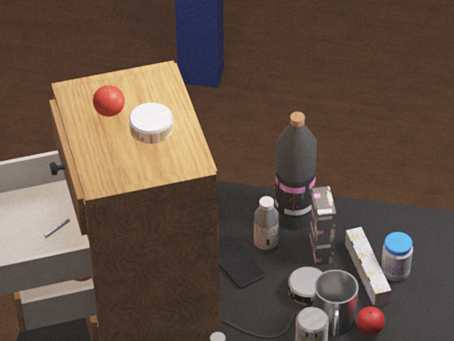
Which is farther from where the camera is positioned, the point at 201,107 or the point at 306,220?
the point at 201,107

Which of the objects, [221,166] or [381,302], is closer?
[381,302]

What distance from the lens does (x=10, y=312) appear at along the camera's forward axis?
14.348 ft

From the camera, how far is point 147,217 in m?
2.910

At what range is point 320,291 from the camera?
3.265m

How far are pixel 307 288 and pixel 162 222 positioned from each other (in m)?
0.491

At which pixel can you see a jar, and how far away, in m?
(396, 256), 3.293 m

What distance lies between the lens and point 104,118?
9.797ft

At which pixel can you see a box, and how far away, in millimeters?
[367,267], 3319 millimeters

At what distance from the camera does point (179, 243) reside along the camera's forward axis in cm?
298.8

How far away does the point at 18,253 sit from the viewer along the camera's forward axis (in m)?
3.065

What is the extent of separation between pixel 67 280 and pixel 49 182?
270mm

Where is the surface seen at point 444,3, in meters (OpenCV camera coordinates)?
(0.754, -0.580, 5.321)

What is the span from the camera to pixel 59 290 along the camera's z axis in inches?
124.29

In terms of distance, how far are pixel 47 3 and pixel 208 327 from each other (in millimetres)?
2392

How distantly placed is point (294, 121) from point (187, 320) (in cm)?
48.0

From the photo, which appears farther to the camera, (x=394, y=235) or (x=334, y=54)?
(x=334, y=54)

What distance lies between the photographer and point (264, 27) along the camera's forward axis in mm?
5238

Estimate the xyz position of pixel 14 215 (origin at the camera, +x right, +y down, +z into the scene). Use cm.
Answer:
(-43.5, 9.2, 313.8)
